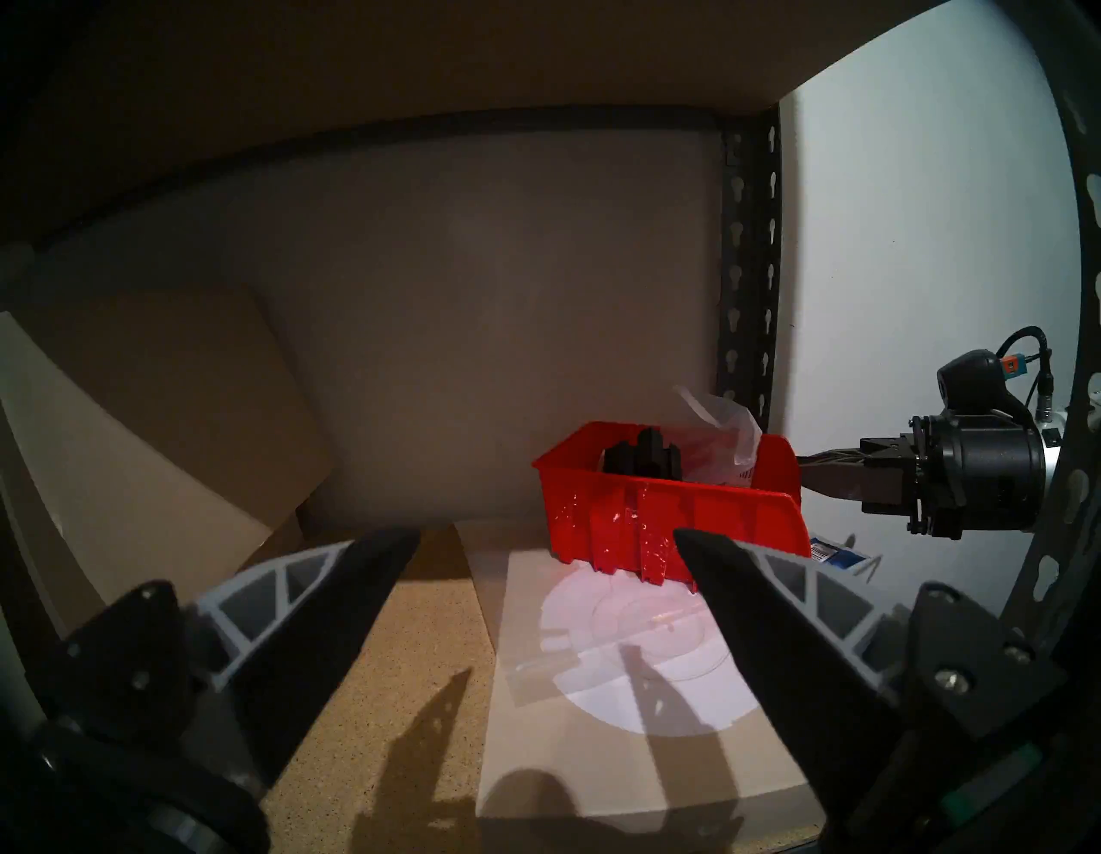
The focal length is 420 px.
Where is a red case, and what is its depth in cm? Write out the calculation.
Pixel: (613, 523)
Opposite edges: (543, 498), (802, 517)
Span in pixels = √((802 - 543)² + (517 - 498)²) = 260 px
Actual span ≈ 14.5 cm
Distance from the camera = focal length × actual span / span in pixels = 420 × 14.5 / 260 = 23.4 cm
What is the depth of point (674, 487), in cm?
22.3
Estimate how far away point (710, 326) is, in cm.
38.3
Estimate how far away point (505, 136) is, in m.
0.322
